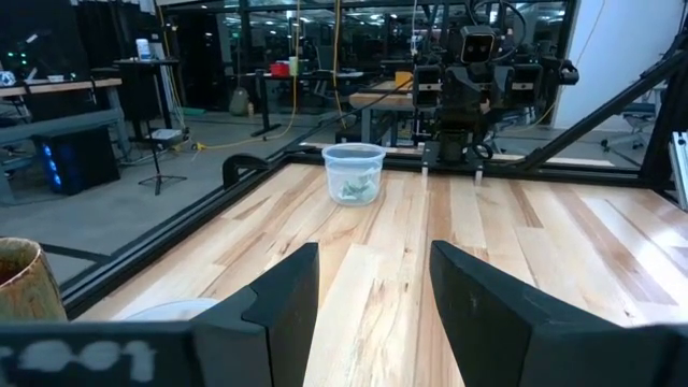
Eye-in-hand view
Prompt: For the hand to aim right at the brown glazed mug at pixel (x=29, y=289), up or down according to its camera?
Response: Should be down.

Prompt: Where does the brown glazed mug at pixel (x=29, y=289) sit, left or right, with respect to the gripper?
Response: Going by the photo, left.

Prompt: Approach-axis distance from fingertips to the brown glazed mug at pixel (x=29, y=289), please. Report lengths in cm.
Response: 8.8 cm forward.

